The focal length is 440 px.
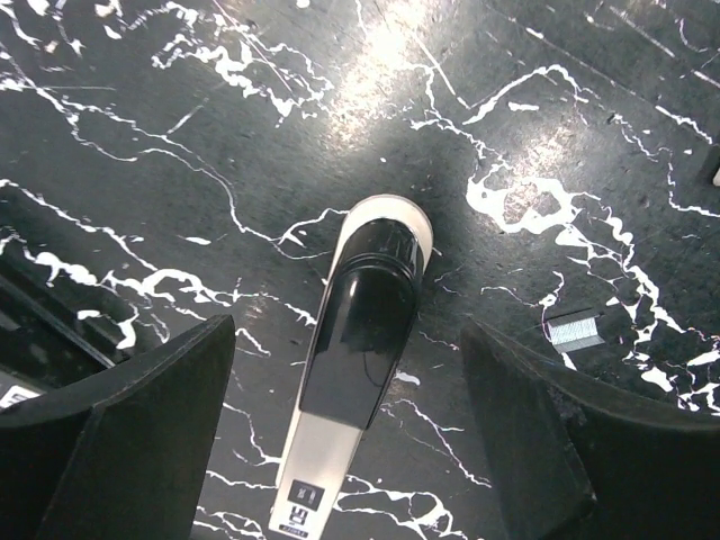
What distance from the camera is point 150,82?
0.173 metres

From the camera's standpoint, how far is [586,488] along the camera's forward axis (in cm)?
7.0

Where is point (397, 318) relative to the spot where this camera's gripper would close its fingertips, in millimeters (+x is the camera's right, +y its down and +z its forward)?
(15, -5, -24)

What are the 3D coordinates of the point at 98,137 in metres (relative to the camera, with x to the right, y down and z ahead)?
(-0.105, -0.056, 0.181)

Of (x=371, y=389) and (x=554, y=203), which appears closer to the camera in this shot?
(x=371, y=389)

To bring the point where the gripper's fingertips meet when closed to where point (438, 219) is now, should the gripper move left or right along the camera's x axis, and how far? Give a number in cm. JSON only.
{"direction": "right", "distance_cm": 3.7}

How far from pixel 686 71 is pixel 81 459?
0.676 ft

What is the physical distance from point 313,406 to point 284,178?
9.0cm

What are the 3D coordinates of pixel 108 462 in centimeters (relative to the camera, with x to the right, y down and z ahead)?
(-4.0, 3.1, 7.2)

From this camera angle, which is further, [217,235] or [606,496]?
[217,235]

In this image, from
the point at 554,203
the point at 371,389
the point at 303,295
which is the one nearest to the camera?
the point at 371,389

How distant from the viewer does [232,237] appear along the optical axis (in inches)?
7.42

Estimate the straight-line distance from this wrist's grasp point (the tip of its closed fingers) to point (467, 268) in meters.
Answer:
0.063

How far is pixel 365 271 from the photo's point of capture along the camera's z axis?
4.84 inches

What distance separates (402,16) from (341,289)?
10.4cm

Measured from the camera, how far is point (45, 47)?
0.173 metres

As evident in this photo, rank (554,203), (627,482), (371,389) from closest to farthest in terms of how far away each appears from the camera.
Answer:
(627,482), (371,389), (554,203)

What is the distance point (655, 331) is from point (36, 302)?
0.897 ft

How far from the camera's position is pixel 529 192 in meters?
0.171

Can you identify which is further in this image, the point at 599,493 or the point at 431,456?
the point at 431,456

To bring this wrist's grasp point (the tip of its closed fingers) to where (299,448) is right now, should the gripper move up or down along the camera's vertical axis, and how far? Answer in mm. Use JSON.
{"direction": "down", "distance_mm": 46}

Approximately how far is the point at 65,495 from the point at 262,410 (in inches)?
6.07

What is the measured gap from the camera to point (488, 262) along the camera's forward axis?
180 millimetres

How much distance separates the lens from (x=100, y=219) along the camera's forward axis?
0.192 m

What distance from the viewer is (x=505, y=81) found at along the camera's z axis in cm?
16.0

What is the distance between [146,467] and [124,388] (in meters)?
0.017

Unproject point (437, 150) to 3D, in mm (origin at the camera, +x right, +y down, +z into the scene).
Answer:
(33, -47, 169)
